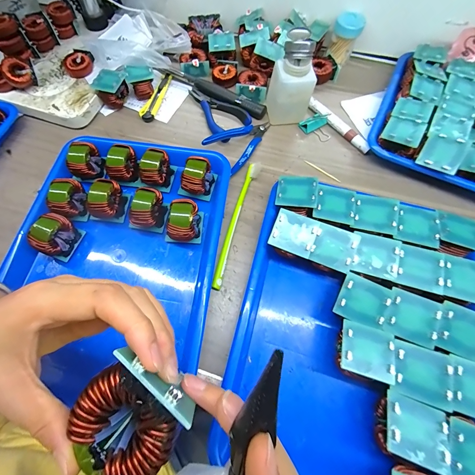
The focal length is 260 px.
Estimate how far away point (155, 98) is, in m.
0.45
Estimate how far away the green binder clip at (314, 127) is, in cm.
41.6
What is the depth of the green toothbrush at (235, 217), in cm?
35.3
